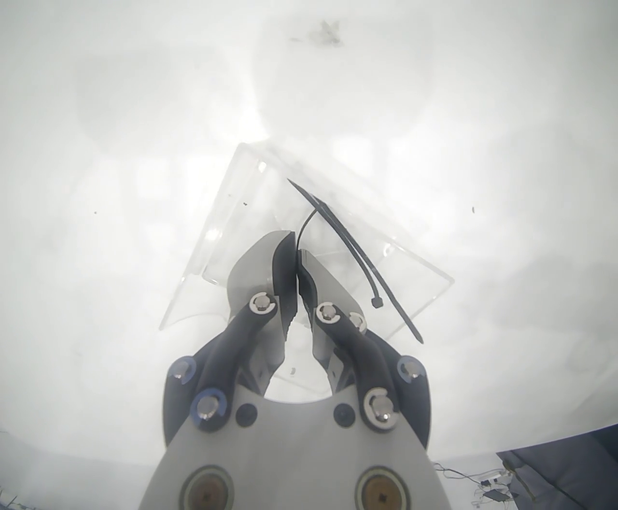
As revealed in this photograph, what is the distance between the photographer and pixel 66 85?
0.10 metres

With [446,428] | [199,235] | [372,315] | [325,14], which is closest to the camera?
[325,14]

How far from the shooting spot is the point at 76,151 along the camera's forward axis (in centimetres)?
10.9

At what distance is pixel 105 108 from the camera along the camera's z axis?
100 millimetres

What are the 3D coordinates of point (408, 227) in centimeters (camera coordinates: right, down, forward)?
(5.9, -1.5, 12.4)

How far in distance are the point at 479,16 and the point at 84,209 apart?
8.24 inches

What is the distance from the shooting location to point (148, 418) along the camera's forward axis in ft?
0.77

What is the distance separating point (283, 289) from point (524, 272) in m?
0.15

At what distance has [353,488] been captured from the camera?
0.04 m

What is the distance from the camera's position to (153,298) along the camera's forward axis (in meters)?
0.15

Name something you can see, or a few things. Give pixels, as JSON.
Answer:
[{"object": "curved zip tie", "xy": [305, 224]}, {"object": "clear tray", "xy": [226, 212]}]

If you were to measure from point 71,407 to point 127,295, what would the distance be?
215 mm

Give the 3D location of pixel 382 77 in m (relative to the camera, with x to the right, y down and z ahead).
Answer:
(0.034, -0.074, 0.093)

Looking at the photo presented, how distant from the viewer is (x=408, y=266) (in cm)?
13.6

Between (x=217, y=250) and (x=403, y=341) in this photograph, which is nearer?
(x=217, y=250)

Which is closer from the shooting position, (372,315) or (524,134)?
(524,134)

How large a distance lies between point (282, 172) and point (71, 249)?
0.464ft

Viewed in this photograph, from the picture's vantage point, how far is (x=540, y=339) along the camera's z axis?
165 millimetres
